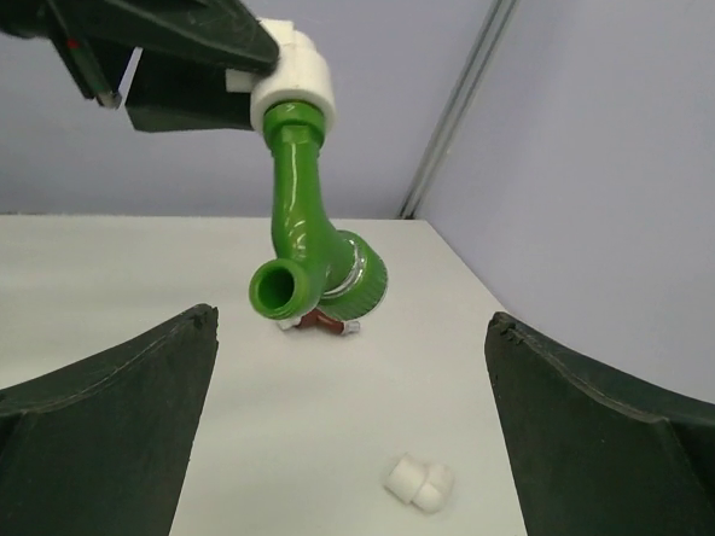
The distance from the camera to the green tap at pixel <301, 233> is 177 millimeters.
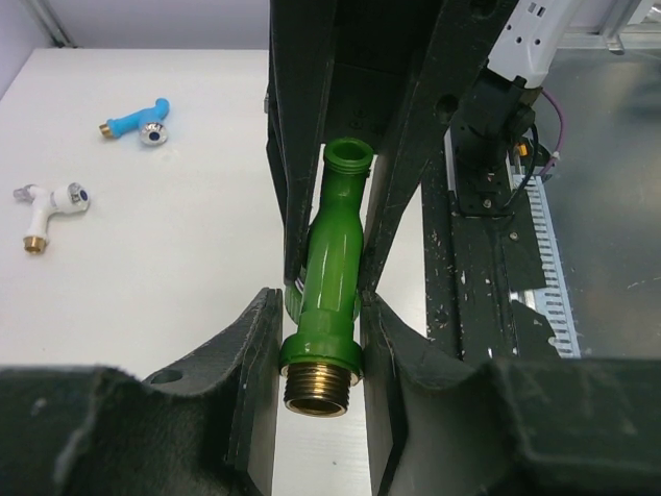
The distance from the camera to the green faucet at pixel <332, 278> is 139 millimeters.
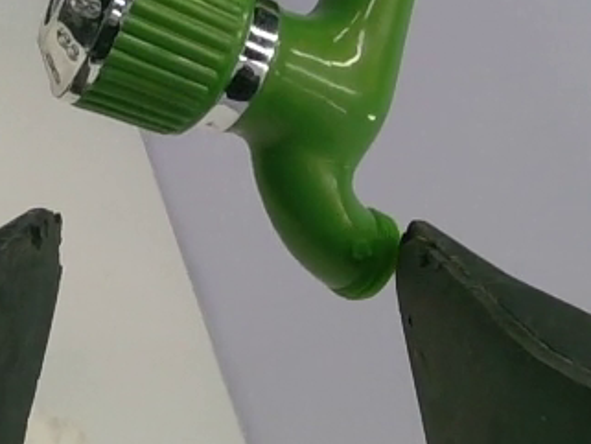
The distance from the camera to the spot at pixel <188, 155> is 771 millimeters.
